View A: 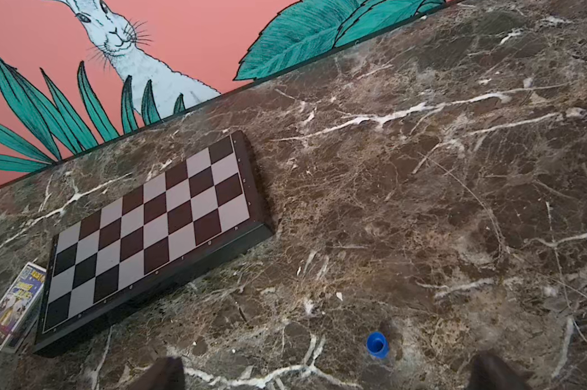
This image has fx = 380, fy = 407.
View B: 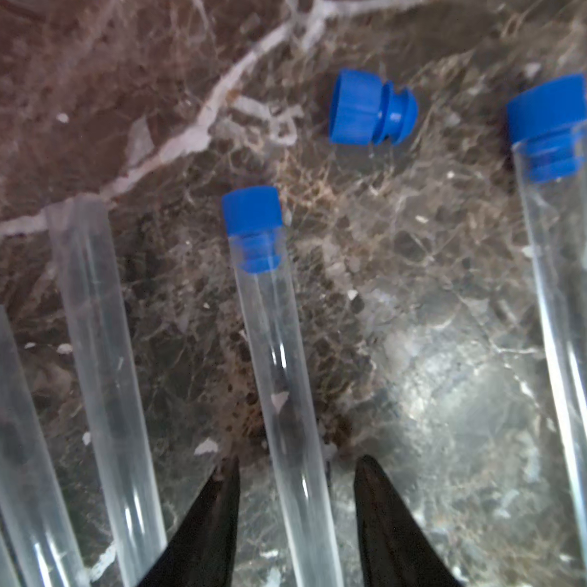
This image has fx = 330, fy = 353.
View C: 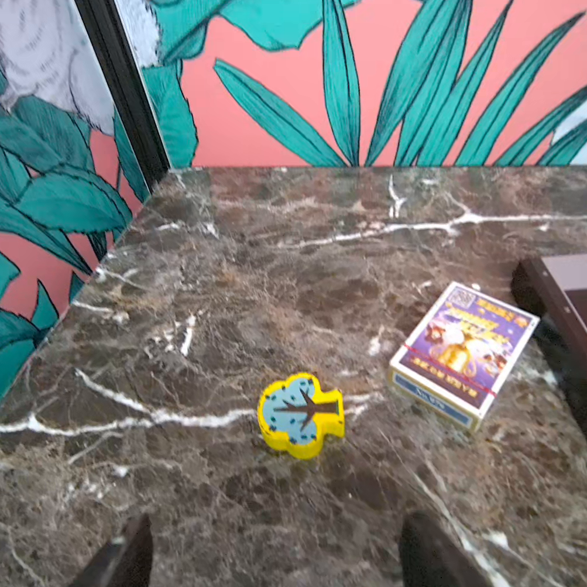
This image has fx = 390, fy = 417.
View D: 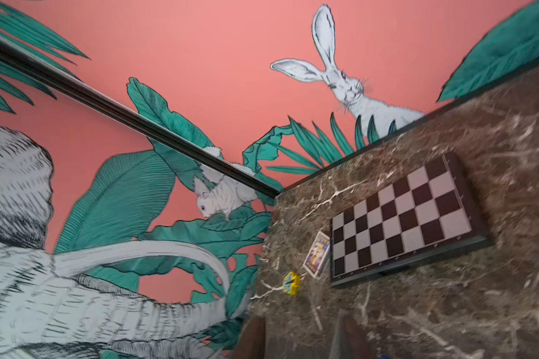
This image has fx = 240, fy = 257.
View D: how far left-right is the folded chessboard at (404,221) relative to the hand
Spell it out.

right by seventeen centimetres

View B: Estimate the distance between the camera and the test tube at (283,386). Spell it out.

ten centimetres

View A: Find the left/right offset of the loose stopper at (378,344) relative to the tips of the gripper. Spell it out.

right by four centimetres

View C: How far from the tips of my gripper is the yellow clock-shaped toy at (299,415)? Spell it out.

fifteen centimetres

